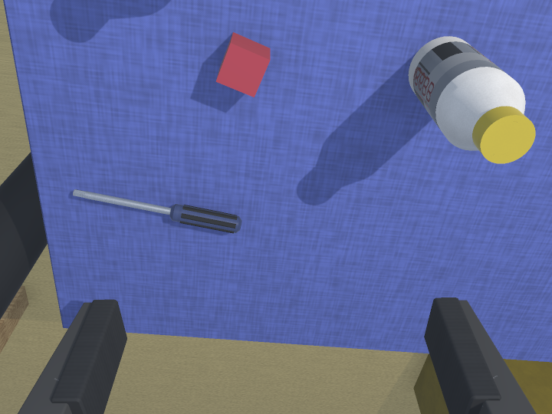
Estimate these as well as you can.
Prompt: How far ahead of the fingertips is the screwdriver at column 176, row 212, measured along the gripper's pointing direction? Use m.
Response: 0.250 metres

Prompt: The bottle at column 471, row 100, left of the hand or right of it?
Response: right

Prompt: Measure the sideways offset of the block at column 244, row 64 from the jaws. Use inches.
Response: 0.8 inches to the left

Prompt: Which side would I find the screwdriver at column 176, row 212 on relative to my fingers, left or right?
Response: left

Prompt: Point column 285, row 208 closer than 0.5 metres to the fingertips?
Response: yes

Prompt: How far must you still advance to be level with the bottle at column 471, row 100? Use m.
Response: 0.171 metres

